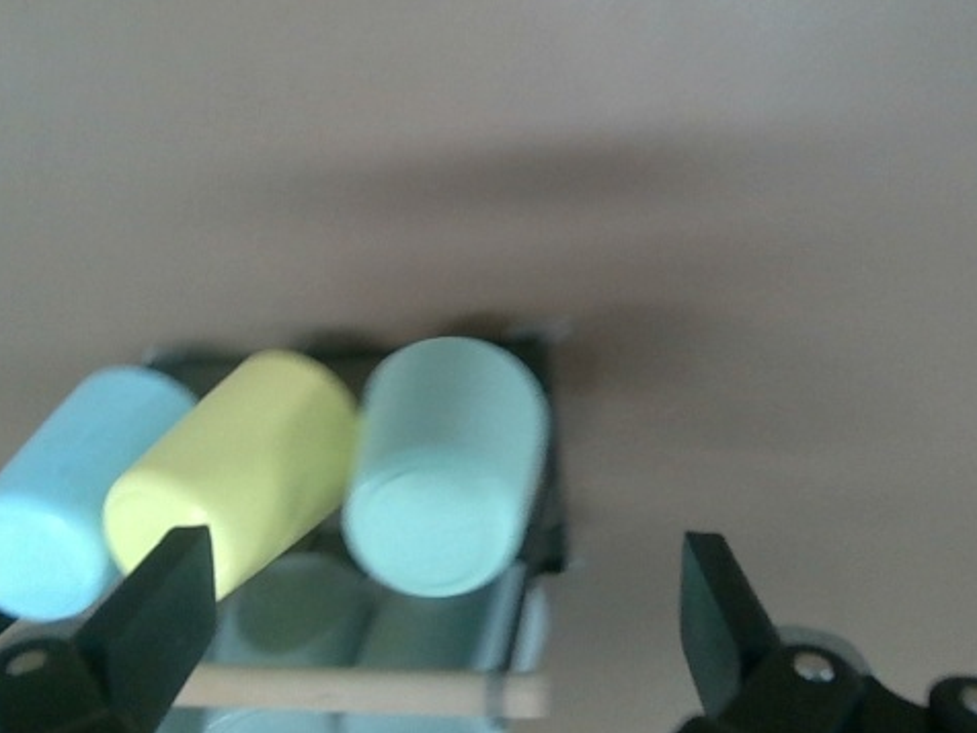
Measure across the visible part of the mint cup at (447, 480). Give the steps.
Real size ≈ 10.1 cm
Opposite edges: (428, 596), (471, 339)
Size in the image = √((471 - 428)² + (596 - 339)²) = 261 px
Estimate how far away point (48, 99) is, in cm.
41.8
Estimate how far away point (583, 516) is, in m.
0.430
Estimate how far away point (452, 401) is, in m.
0.300
